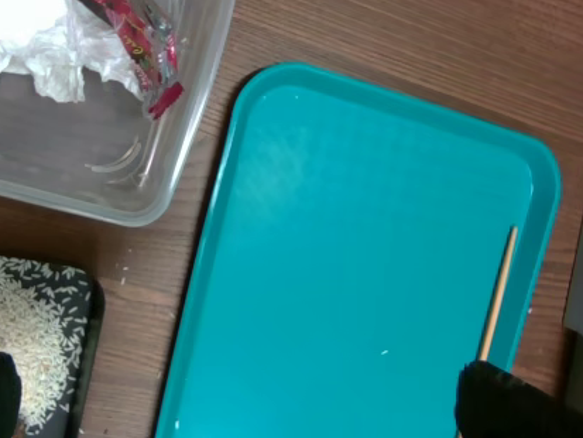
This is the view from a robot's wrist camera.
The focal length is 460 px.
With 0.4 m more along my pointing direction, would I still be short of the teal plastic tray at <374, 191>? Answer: no
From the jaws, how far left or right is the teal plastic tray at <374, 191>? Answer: 0.111 m to the right
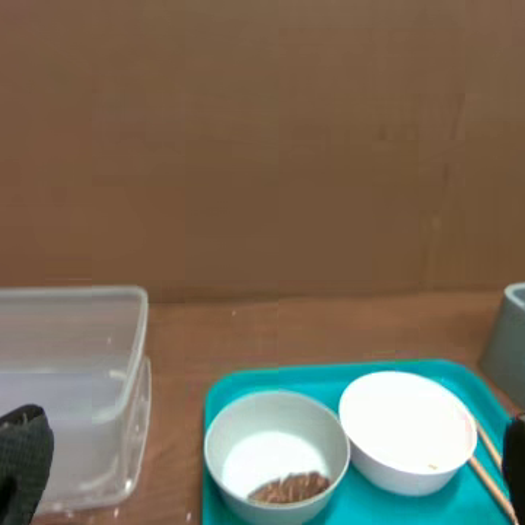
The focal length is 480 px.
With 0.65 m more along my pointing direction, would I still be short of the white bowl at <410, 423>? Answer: no
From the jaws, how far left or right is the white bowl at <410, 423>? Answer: 0.129 m to the right
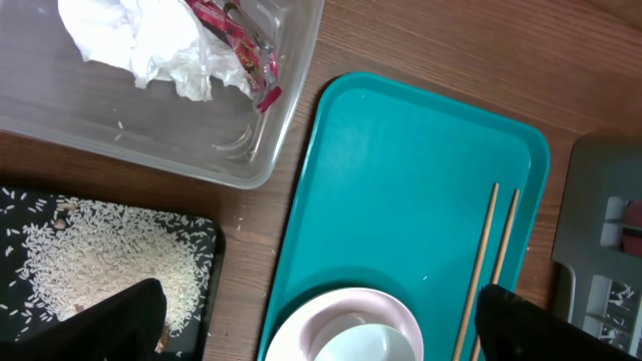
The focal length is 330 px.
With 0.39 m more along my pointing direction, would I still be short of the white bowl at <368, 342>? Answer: no
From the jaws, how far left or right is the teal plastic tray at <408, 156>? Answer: 0.100 m to the right
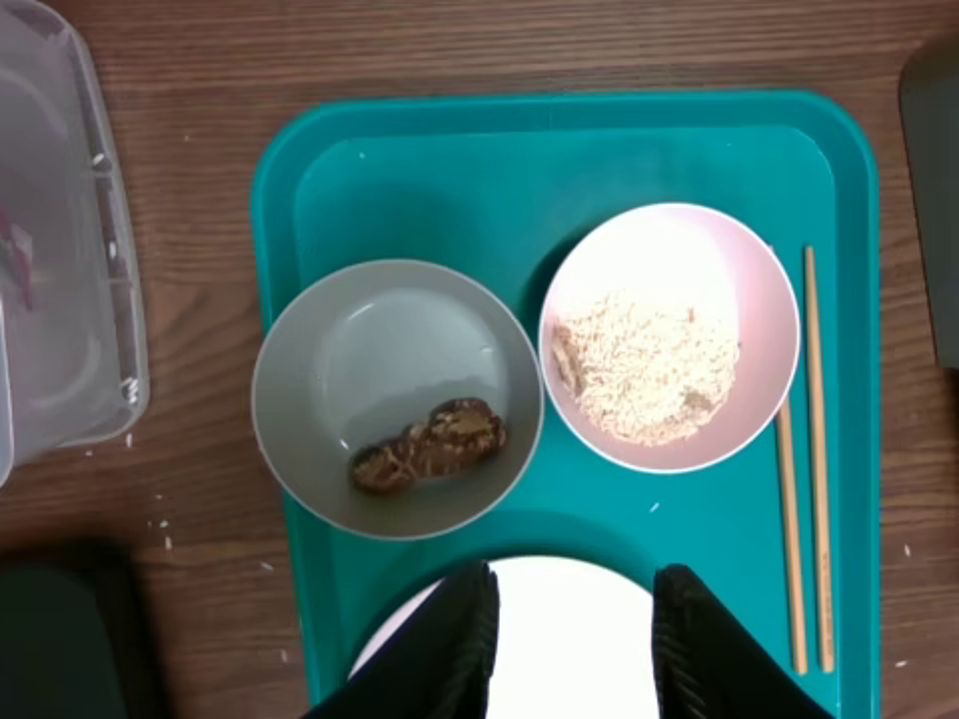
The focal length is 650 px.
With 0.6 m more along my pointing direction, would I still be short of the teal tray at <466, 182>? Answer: no
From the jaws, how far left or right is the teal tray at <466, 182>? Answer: 0.053 m to the left
